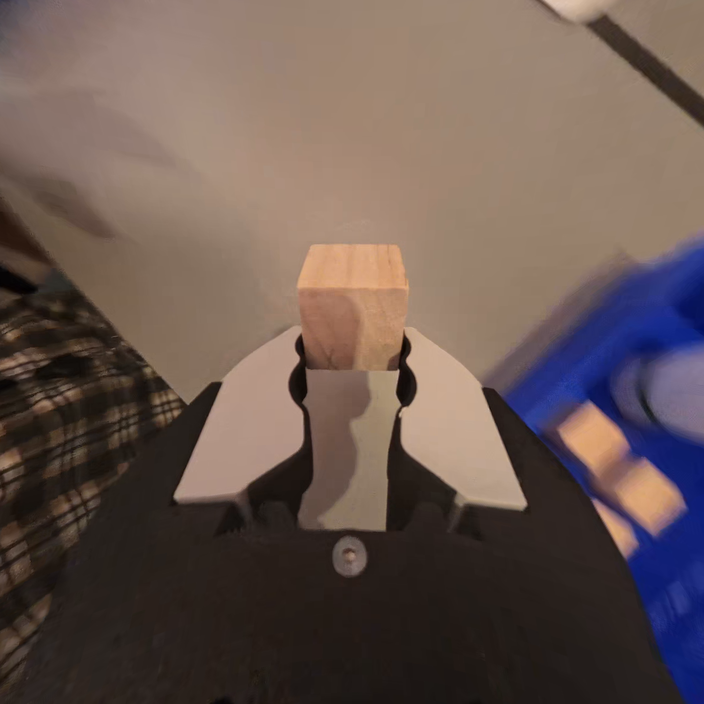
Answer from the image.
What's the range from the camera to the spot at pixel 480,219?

12.0 in.

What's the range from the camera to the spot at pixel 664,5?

12.1 in.

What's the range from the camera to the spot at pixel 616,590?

1.9 in.

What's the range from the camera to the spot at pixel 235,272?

12.3 in.

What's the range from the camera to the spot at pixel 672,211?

11.7 in.

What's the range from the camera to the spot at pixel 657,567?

10.1 in.

